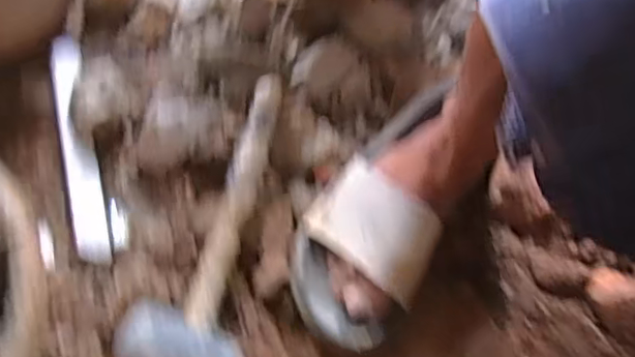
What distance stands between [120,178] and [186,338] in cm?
19.1

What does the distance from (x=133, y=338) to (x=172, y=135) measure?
0.20 metres

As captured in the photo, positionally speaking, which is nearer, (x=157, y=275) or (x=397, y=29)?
(x=157, y=275)

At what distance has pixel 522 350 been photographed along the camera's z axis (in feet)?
1.72

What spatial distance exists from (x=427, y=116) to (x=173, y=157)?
250mm

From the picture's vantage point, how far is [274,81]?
0.62 meters

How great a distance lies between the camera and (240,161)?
577 millimetres

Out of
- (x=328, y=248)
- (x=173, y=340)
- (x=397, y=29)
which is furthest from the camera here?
(x=397, y=29)

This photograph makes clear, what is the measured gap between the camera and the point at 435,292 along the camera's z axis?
55.2 centimetres

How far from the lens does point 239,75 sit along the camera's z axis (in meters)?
0.62

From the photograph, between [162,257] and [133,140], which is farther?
[133,140]

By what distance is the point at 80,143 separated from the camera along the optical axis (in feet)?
1.96

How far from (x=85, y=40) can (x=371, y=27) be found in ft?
1.05

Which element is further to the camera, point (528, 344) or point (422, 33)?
point (422, 33)

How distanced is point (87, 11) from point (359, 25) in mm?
300

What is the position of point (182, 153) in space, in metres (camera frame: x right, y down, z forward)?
(-0.131, -0.025, 0.593)

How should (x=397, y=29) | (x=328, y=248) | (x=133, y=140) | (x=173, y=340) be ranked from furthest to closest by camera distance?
(x=397, y=29) → (x=133, y=140) → (x=328, y=248) → (x=173, y=340)

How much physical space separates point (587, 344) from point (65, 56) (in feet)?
1.84

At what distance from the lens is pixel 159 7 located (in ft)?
2.18

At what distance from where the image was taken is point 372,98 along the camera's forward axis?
653 millimetres

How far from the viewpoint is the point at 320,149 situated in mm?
617

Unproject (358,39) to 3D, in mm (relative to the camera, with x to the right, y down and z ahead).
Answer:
(45, -155, 672)

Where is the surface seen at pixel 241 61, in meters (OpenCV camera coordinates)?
(-0.081, -0.124, 0.639)
